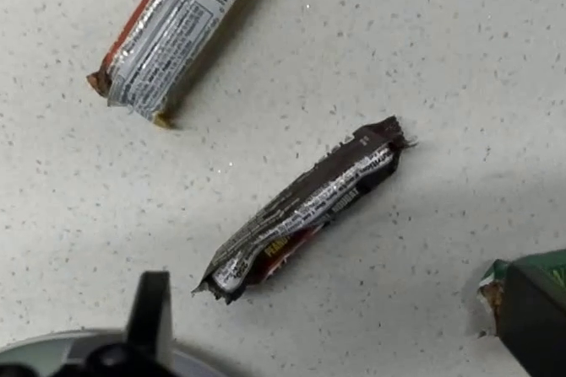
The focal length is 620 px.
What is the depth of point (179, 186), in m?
0.343
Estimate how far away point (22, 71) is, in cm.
32.7
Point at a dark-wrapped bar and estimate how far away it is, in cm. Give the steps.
Pixel: (304, 210)
Edge pixels: (207, 291), (401, 128)
Span in the image = √((401 - 207)² + (291 - 128)²) = 253 px
True span ≈ 13.5 cm
Depth = focal length × true span / span in the image = 620 × 13.5 / 253 = 33.1 cm
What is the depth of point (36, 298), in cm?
35.9
